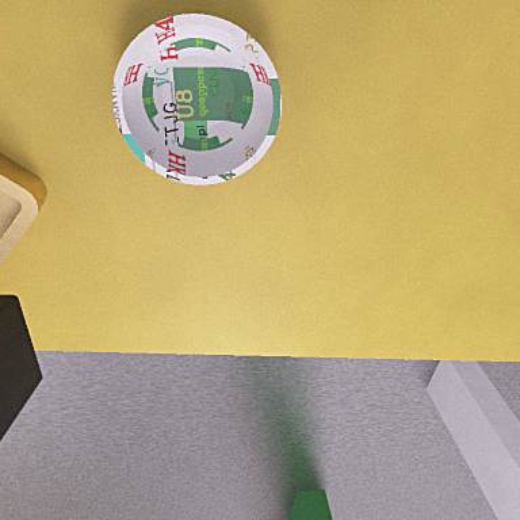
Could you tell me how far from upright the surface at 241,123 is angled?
~41°.
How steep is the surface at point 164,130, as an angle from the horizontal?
~48°.
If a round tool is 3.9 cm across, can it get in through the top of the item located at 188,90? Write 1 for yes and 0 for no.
1
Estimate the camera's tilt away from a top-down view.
~34°.
